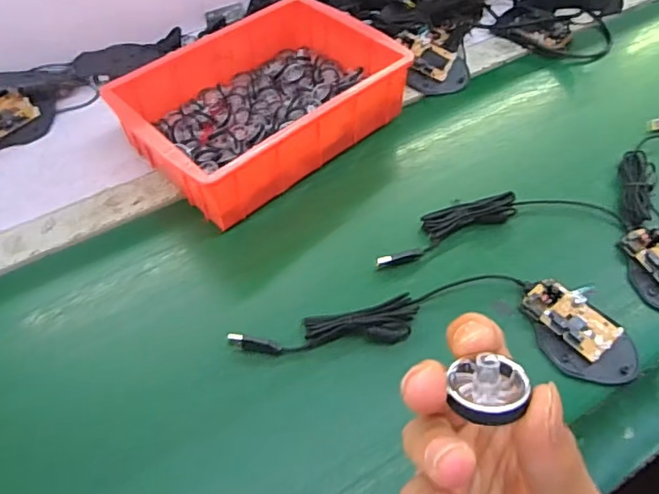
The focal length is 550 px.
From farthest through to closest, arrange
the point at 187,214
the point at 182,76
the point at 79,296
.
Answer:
the point at 182,76 → the point at 187,214 → the point at 79,296

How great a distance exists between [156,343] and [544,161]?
1.533ft

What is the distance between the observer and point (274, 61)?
0.699 m

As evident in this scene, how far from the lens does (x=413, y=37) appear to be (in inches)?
27.75

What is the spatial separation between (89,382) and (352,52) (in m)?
0.465

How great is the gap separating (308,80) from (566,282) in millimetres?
379

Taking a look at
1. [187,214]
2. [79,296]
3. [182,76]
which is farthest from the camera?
[182,76]

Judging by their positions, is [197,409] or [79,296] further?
[79,296]

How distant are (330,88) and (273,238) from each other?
0.204 meters

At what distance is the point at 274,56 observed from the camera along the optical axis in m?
0.710

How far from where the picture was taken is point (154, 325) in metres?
0.499

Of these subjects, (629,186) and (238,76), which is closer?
(629,186)

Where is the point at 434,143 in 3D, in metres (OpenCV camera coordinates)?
(0.121, -0.119, 0.631)

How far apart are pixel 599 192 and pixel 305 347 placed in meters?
0.363

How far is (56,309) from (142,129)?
0.190m

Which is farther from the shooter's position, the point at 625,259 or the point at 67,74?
the point at 67,74

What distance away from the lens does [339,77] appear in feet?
2.195

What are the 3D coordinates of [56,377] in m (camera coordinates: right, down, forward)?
(-0.234, 0.112, 0.463)

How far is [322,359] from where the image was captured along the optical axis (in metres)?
0.477

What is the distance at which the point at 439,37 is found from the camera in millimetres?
757

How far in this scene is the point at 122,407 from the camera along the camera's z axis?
456 millimetres

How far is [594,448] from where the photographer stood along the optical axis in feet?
1.403

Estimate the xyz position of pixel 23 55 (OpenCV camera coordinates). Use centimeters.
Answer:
(-38.4, -24.0, 67.7)
